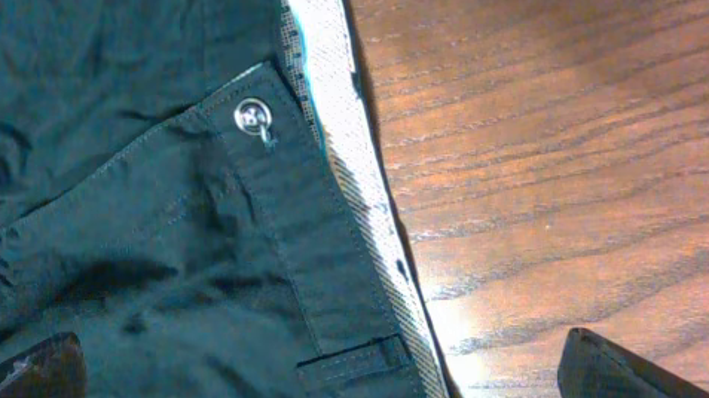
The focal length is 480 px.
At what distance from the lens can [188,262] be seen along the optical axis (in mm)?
220

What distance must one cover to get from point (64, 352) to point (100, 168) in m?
0.158

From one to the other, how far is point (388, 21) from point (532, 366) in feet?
0.488

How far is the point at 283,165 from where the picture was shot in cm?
20.3

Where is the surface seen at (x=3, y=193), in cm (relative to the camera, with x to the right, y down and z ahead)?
(-18.3, -0.3, 23.7)

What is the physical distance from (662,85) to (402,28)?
0.095m

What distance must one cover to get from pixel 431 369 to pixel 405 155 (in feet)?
0.295

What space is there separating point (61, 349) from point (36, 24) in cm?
19.9

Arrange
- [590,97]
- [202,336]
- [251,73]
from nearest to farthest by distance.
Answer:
[590,97], [251,73], [202,336]

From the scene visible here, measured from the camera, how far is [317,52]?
19.7 cm

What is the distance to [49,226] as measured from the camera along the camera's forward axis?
0.233m

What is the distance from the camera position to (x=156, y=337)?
0.229 m

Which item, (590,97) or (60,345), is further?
(590,97)

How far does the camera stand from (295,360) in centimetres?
21.3

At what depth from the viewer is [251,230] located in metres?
0.213

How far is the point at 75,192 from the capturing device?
0.743 feet

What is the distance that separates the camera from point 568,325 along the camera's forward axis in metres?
0.191

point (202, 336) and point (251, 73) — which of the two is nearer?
point (251, 73)

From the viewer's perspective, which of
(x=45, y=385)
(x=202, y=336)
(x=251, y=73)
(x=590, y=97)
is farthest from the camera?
(x=202, y=336)

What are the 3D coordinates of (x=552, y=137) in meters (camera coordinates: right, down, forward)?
(0.073, -0.023, 0.185)

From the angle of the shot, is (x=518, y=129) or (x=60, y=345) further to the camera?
(x=518, y=129)

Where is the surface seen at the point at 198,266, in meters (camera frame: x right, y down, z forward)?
(-0.073, 0.031, 0.220)

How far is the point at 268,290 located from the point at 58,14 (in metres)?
0.162
